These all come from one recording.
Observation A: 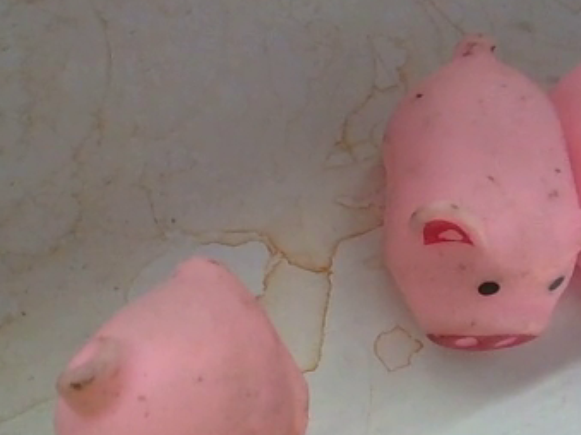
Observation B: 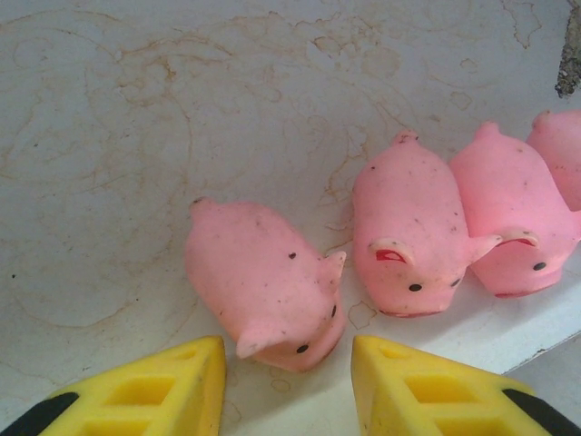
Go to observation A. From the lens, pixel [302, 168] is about 0.13 meters away.
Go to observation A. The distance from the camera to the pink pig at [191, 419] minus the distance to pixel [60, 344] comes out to -0.04 meters.
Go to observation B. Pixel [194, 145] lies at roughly 0.12 meters from the camera.
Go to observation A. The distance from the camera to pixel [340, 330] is 0.12 meters.
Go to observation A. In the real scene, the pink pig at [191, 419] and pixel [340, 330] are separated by 0.06 meters, point to point.
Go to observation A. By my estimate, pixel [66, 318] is 0.11 meters from the camera.
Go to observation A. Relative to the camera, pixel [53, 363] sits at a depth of 0.11 meters.
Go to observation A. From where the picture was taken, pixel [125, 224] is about 0.12 meters away.
